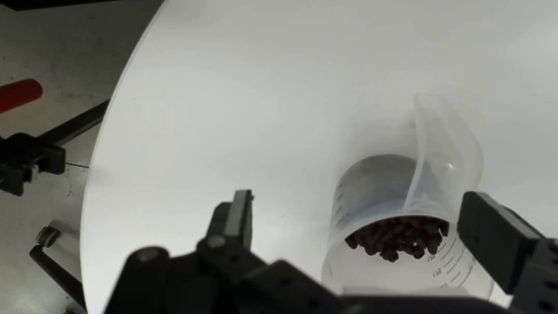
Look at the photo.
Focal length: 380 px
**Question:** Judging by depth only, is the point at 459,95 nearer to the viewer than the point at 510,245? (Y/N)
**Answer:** N

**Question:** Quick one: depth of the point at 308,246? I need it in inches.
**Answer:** 12.1 inches

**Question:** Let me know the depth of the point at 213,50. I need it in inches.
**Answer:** 9.6 inches

